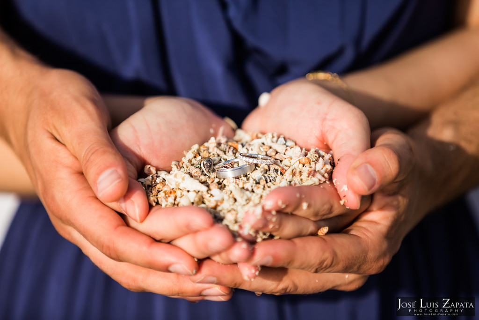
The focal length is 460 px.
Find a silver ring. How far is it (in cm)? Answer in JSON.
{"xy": [232, 169], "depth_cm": 23.4}
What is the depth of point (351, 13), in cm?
32.3
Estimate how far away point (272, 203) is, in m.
0.197
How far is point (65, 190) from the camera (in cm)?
22.2
